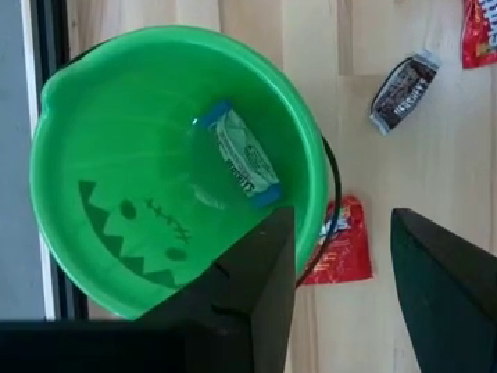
**Question:** How much further along its pointing direction must the tool tip go to reach the level of the red packet at (342, 247)? I need it in millimetres.
**Answer:** 220 mm more.

**Question:** How much further along its pointing direction must the tool tip go to reach the level of the light-blue-and-white bar at (238, 155)? I need it in millimetres.
**Answer:** 229 mm more.

**Question:** How much further along its pointing direction must the tool tip go to reach the level of the green bucket at (168, 158)? I need it in millimetres.
**Answer:** 243 mm more.

**Question:** so is the green bucket at (168, 158) left of the tool tip or what
**Answer:** Yes.

**Question:** How far laterally do the gripper fingers have to travel to be aligned with the light-blue-and-white bar at (238, 155)? I need it in millimetres.
**Answer:** Something like 62 mm left.

**Question:** vertical gripper-frame offset to the red packet at (342, 247)? I need it in millimetres.
**Answer:** You need 145 mm down.

